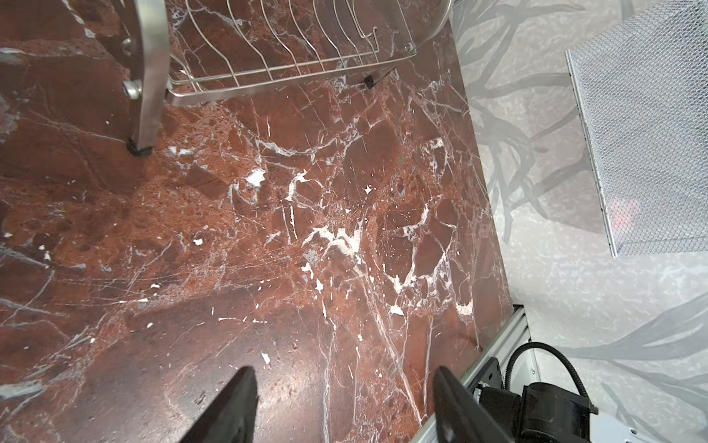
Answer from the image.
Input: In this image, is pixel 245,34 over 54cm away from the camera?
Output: No.
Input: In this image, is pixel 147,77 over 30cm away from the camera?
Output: No.
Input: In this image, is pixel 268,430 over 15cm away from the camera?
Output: Yes.
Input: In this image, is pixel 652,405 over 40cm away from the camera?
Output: Yes.
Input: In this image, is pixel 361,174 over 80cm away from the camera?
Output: No.
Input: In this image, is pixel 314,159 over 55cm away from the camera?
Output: No.
